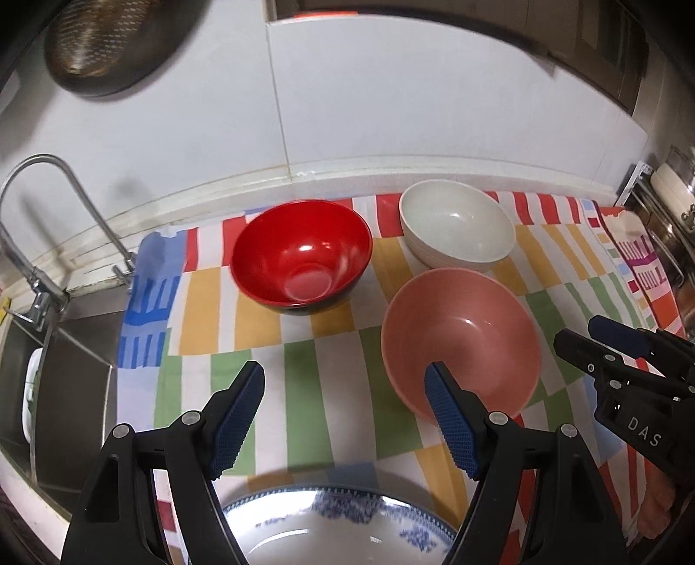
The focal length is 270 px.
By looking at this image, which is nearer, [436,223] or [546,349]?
[546,349]

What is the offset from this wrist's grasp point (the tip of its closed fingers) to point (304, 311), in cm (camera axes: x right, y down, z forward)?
(-3.0, -2.2, 7.1)

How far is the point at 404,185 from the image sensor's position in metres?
0.324

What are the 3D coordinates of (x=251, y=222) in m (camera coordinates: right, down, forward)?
(-0.087, -0.068, 0.234)

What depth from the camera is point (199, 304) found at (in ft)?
0.846

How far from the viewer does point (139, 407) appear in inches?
7.84

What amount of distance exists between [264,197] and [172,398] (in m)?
0.257

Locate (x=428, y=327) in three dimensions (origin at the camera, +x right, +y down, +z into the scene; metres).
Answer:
(0.069, 0.027, 0.213)

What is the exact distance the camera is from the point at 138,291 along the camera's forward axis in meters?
0.260

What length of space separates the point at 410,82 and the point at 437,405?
0.310 meters

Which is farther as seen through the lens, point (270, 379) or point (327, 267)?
point (327, 267)

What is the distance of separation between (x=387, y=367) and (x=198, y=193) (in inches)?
12.57

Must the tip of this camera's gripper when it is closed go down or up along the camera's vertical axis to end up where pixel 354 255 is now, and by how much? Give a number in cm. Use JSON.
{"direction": "up", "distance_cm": 7.0}

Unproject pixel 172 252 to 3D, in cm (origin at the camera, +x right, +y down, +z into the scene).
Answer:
(-23.0, -5.7, 30.1)

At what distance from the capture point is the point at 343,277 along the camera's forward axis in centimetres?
24.3

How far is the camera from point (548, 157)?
0.299 metres

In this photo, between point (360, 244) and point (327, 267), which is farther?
point (327, 267)

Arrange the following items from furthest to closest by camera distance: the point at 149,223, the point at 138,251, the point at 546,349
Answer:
the point at 149,223 → the point at 138,251 → the point at 546,349

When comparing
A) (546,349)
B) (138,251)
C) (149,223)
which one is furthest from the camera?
(149,223)

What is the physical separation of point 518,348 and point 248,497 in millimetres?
234

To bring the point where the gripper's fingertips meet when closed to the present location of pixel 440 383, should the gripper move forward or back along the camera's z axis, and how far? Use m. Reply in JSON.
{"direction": "back", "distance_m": 0.037}

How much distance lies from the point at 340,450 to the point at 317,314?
124mm

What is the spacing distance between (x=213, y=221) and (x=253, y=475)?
295 mm

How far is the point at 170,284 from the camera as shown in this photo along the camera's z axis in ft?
0.922

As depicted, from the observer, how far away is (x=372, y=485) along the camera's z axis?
163 mm

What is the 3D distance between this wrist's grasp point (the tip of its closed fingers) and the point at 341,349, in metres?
0.099

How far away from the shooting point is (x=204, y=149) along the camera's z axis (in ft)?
0.839
